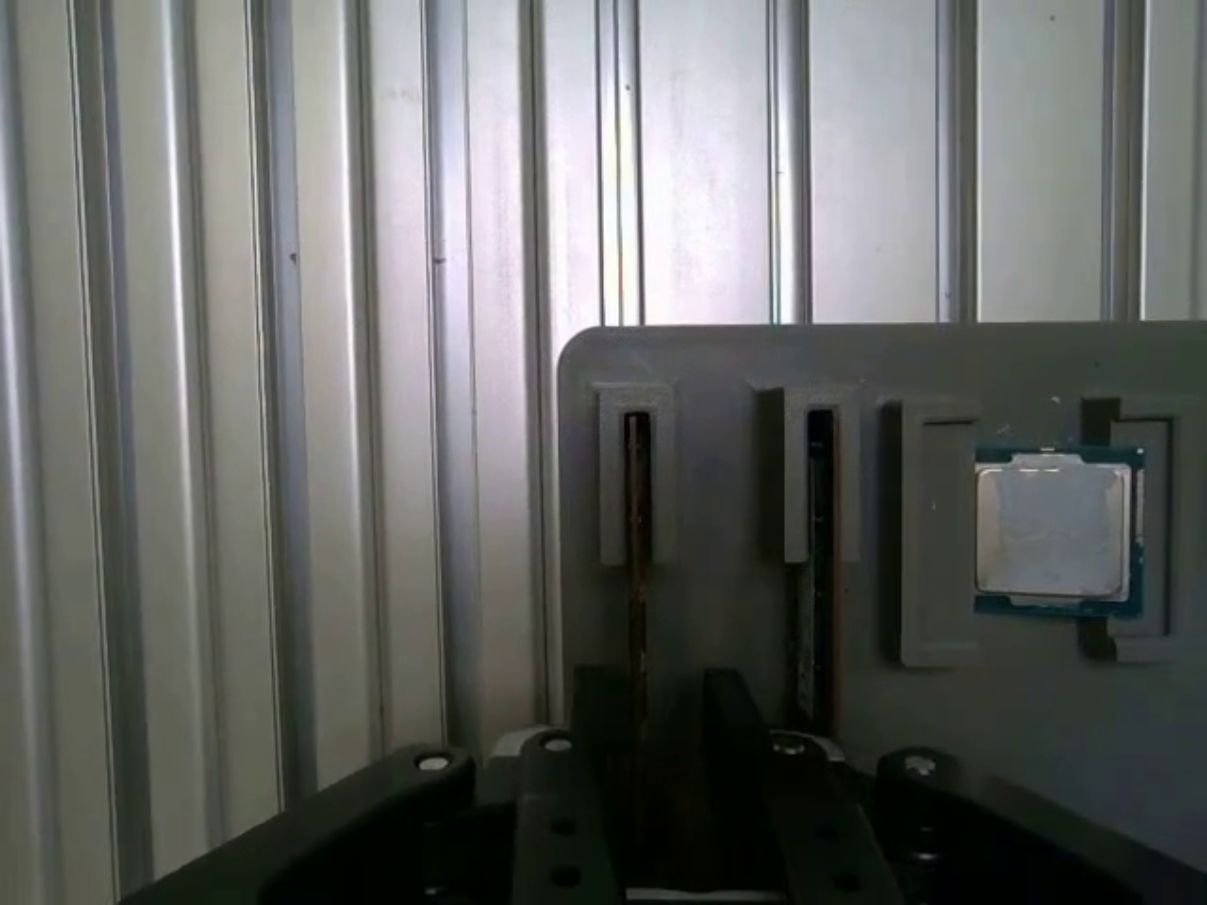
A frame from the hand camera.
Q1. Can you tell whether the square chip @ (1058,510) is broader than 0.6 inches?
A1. Yes.

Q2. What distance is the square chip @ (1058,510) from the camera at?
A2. The depth of the square chip @ (1058,510) is 6.3 inches.

